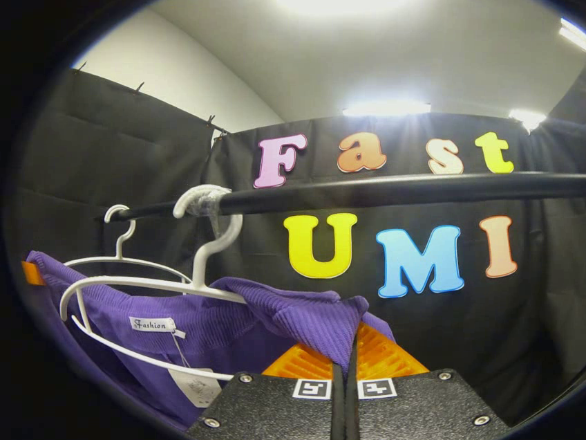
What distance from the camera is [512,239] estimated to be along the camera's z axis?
595mm

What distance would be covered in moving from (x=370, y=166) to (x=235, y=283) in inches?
36.72

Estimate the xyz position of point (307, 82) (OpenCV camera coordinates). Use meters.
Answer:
(0.065, -1.915, 2.273)

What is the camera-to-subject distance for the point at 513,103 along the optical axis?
54.00 inches

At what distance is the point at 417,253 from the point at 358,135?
0.70 m

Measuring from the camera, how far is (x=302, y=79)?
2.23 meters

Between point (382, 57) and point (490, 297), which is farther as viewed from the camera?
point (382, 57)

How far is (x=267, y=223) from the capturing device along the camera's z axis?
1056 mm

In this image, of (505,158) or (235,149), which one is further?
(235,149)

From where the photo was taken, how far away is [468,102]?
1.81m

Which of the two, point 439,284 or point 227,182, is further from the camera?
point 227,182

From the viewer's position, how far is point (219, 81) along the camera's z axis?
197.6 centimetres

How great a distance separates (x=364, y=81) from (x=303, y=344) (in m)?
2.90

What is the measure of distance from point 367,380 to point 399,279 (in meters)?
0.83

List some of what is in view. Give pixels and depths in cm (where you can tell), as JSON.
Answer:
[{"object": "rail", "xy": [426, 189]}, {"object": "purple garment", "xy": [287, 319], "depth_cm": 11.7}]

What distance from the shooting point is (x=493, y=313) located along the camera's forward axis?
577mm

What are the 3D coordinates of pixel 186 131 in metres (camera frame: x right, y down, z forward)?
(-0.718, -0.618, 1.218)

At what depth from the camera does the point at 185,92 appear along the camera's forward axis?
167.4 cm
